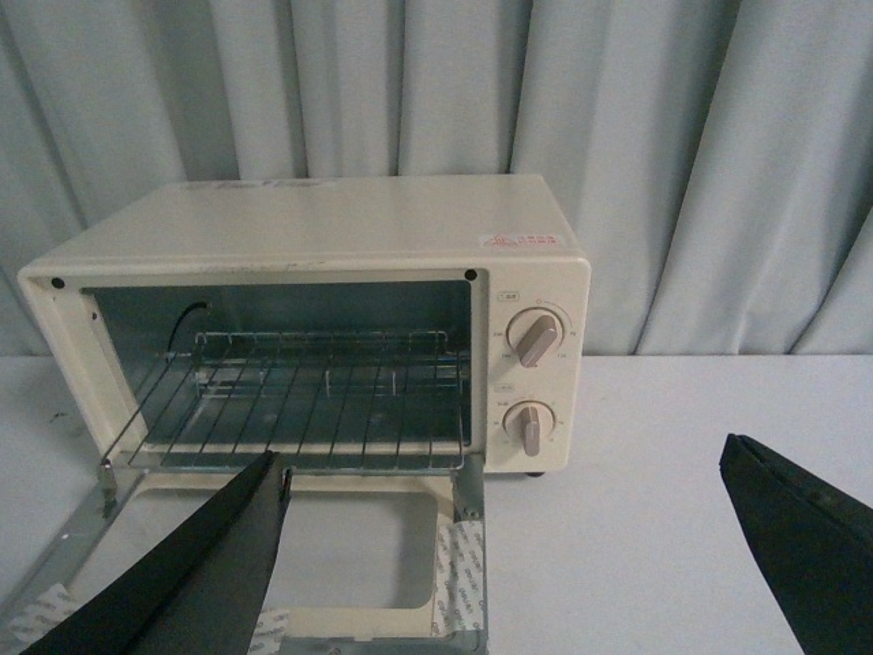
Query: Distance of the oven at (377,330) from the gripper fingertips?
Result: roughly 44.7 centimeters
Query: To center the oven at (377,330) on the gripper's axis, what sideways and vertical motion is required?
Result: left by 6.9 centimeters; down by 19.9 centimeters
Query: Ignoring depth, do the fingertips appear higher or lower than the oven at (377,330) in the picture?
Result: lower
